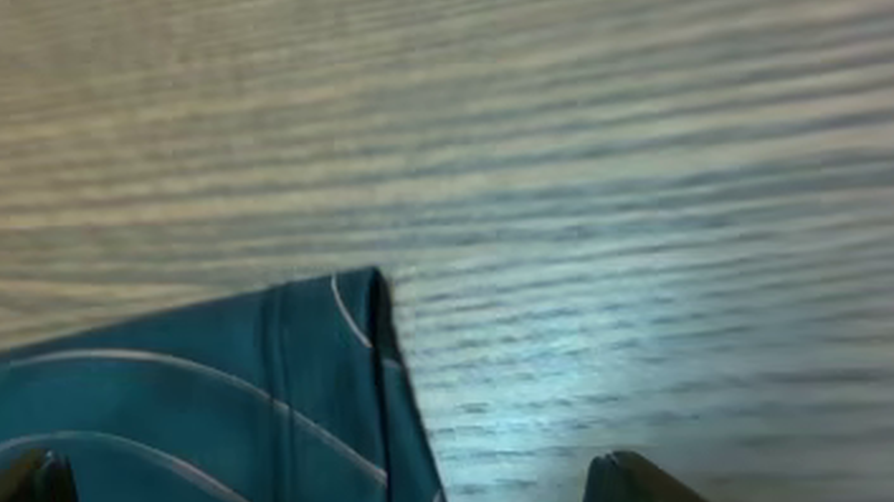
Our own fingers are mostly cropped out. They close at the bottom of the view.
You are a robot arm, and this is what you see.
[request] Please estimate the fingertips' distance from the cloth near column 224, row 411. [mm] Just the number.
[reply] 57
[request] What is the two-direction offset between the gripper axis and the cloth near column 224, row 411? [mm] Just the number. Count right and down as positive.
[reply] -19, 27
